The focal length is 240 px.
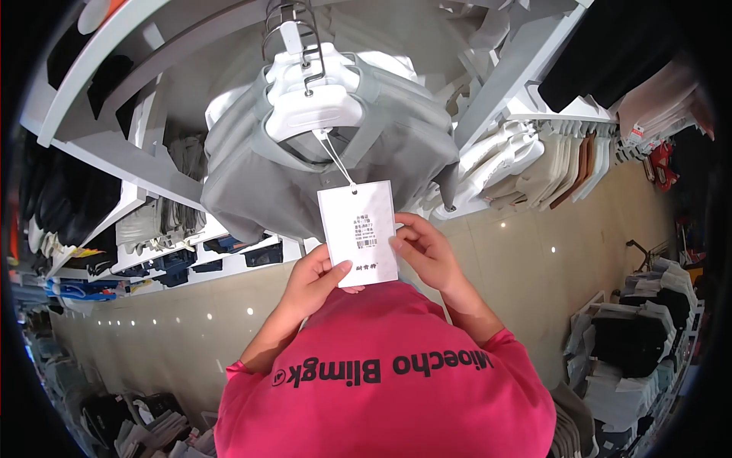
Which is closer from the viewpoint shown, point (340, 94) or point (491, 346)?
point (340, 94)

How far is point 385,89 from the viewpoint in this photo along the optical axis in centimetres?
31.5

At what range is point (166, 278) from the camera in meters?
1.13

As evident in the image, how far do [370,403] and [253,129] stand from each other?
348 millimetres

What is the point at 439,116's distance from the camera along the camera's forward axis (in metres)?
0.34

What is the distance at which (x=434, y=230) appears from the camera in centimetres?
28.5

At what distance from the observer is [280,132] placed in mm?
247

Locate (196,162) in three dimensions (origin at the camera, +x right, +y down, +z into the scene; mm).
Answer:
(-522, -190, 558)

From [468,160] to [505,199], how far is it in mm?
778

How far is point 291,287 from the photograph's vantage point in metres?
0.28

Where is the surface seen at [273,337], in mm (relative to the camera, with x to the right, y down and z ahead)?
(-135, 160, 289)

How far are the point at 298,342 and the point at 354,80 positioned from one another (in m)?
0.35

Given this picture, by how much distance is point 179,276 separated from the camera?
1158mm

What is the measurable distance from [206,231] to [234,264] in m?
0.81

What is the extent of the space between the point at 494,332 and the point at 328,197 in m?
0.34

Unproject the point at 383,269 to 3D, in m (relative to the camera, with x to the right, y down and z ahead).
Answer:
(0.021, 0.060, 0.313)

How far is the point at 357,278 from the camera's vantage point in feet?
1.03

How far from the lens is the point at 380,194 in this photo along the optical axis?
28.6cm

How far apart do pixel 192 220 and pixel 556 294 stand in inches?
85.42

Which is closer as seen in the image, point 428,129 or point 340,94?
point 340,94
